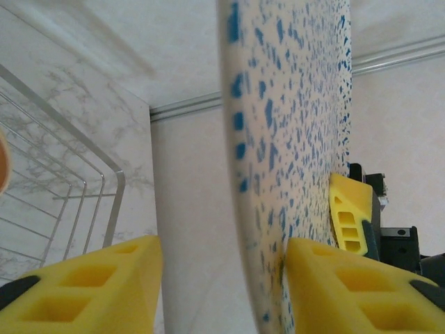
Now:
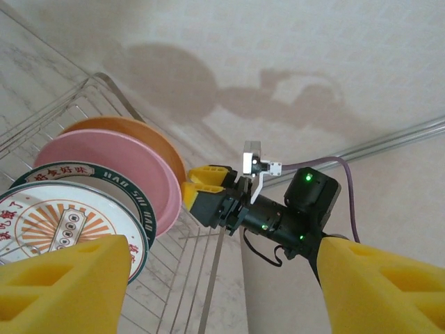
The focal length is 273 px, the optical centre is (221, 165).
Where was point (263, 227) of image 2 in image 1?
moved
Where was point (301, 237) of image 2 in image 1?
moved
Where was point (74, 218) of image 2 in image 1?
out of view
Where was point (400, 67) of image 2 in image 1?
out of view
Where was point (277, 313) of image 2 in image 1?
[194, 260]
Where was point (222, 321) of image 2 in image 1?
hidden
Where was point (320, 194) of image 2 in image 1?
moved
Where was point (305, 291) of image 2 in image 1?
[227, 238]
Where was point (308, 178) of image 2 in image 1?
moved
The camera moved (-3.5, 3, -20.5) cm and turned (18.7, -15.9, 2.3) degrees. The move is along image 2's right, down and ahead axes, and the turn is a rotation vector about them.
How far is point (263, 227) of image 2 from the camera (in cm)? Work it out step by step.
Match in image 1: it moved, so can't triangulate
Estimated depth: about 39.3 cm
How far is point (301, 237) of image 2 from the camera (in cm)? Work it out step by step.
Match in image 1: it moved, so can't triangulate
Estimated depth: about 38.8 cm
